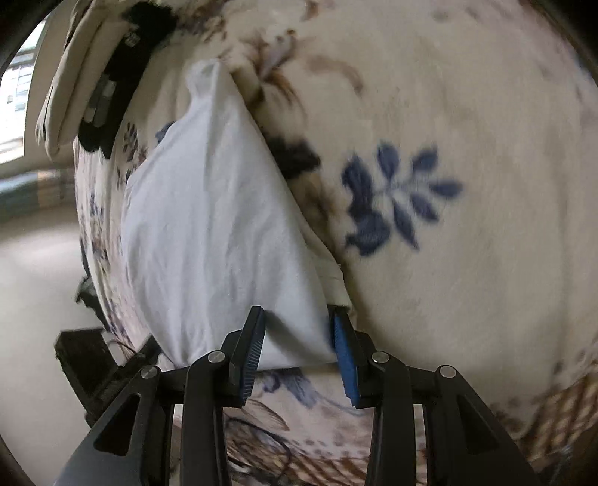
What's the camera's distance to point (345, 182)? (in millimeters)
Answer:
129
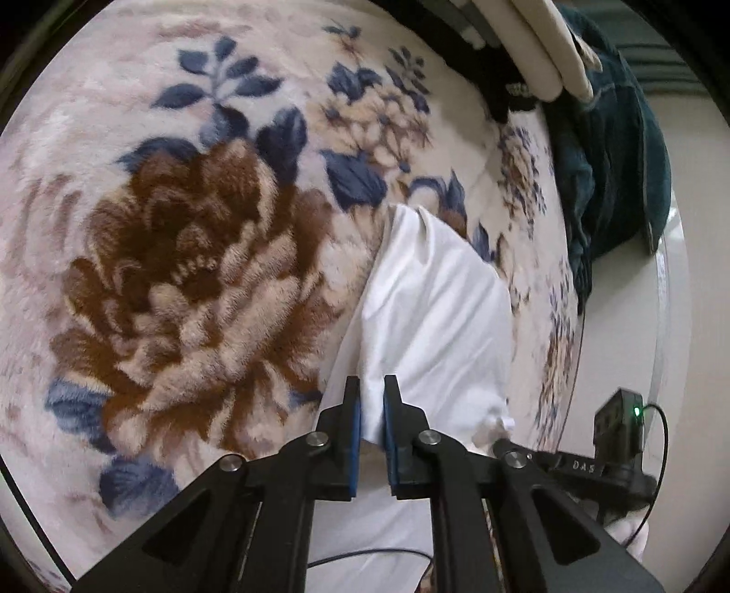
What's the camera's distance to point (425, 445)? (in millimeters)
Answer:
73
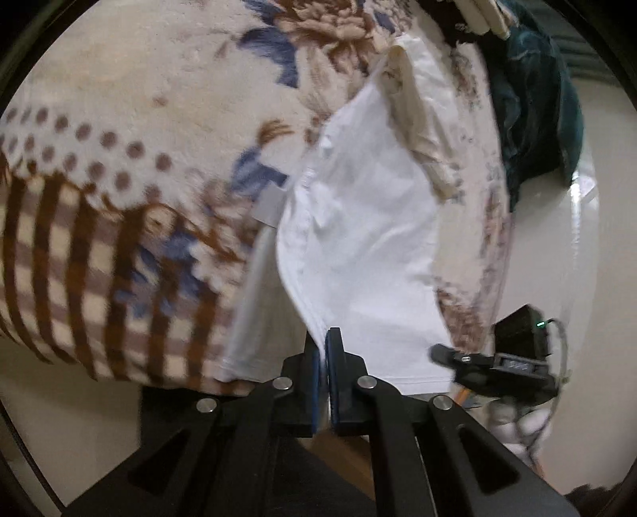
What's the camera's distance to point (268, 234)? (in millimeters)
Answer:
172
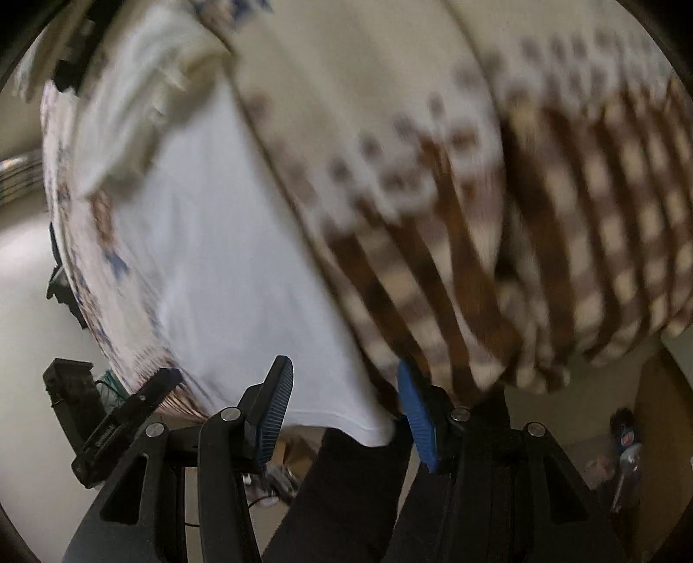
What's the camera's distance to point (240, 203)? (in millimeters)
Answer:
152
